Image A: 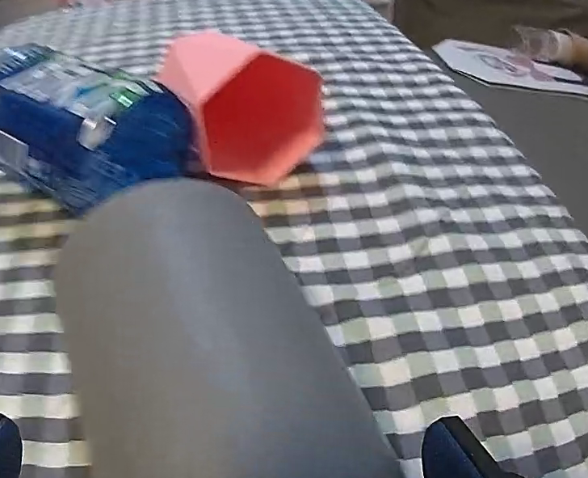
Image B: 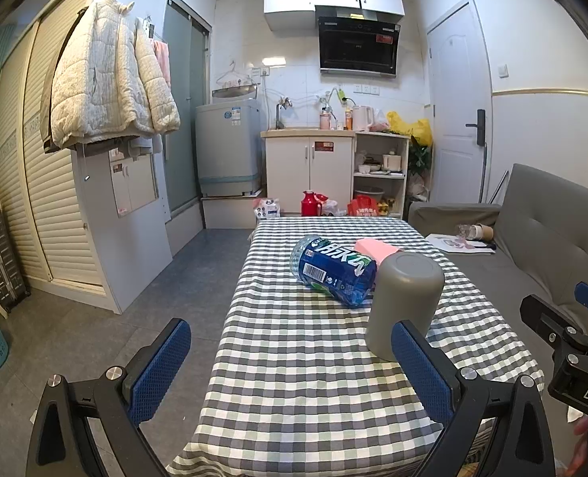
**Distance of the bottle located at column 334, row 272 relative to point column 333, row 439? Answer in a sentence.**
As the crow flies, point column 333, row 439 to the bottle located at column 334, row 272 is 199 millimeters.

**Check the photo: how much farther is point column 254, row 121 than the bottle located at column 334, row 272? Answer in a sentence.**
The depth of point column 254, row 121 minus the depth of the bottle located at column 334, row 272 comes out to 1549 millimeters.

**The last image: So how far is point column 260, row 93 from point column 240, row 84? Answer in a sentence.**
The distance of point column 260, row 93 from point column 240, row 84 is about 248 millimeters.

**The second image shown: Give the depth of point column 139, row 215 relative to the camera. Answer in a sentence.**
Relative to the camera, point column 139, row 215 sits at a depth of 1177 millimeters.

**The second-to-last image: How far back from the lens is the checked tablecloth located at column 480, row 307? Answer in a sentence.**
The camera is separated from the checked tablecloth located at column 480, row 307 by 195 millimeters.

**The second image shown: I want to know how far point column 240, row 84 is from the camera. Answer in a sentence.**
The scene depth at point column 240, row 84 is 2025 millimeters.

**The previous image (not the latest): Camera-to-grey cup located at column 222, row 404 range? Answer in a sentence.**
The grey cup located at column 222, row 404 has a depth from the camera of 91 millimeters.

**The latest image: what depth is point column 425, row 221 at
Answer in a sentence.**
Seen from the camera, point column 425, row 221 lies at a depth of 1058 millimeters.

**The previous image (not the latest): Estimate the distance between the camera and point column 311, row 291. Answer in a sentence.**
From where the picture was taken, point column 311, row 291 is about 198 millimeters away.

